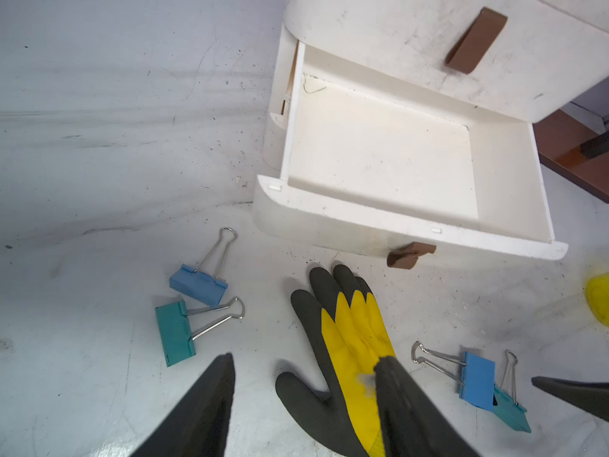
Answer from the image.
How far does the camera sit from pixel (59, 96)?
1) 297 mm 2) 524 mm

1) 297 mm

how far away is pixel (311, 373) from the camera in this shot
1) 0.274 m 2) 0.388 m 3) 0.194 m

1) 0.274 m

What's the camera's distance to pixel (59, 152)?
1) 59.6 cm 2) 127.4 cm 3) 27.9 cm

3) 27.9 cm

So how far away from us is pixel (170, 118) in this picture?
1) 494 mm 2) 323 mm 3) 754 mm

2) 323 mm

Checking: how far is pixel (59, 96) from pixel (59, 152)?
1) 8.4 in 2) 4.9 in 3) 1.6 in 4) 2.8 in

4) 2.8 in

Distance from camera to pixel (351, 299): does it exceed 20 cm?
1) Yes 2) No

1) Yes

